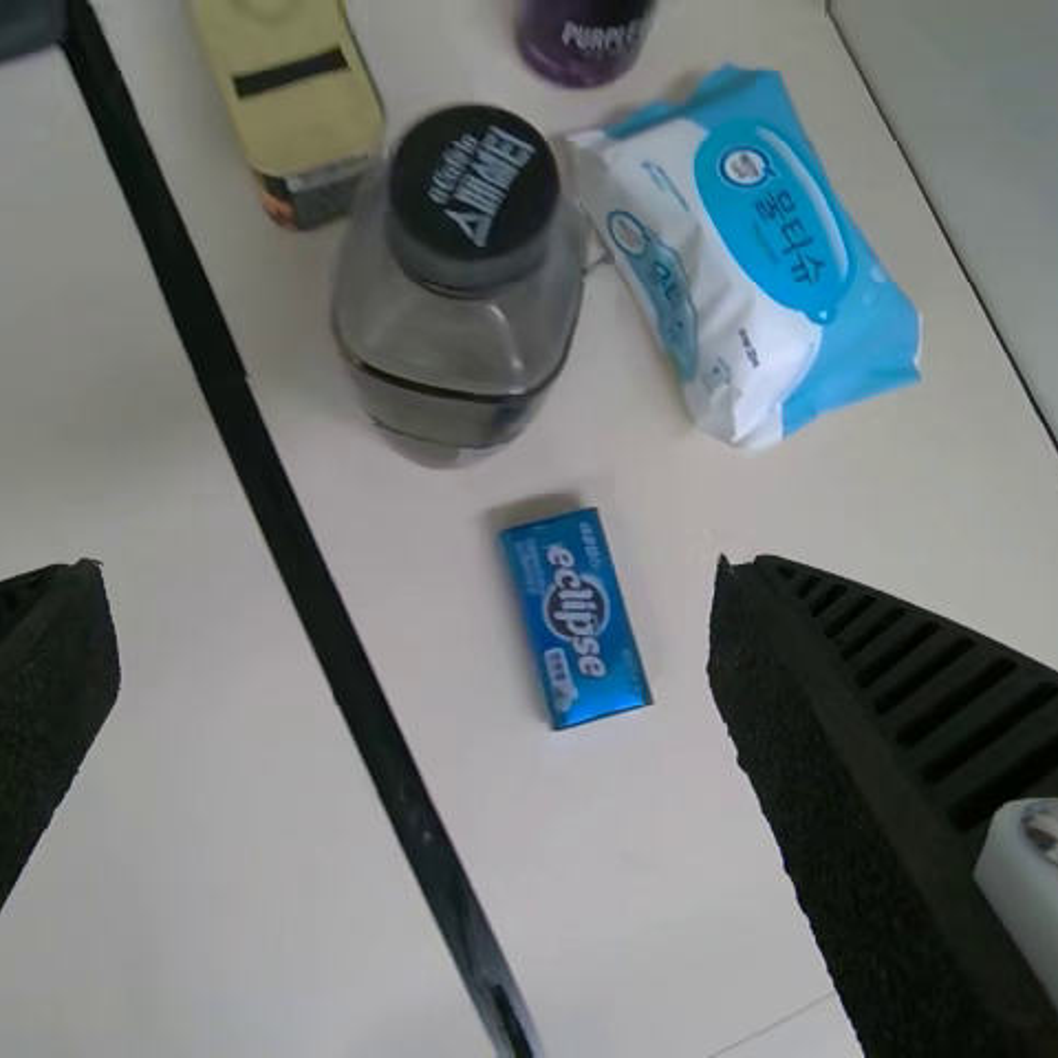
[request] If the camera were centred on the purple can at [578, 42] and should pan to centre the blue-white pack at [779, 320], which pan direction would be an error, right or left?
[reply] left
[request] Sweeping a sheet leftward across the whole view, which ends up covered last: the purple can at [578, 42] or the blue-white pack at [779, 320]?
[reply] the purple can
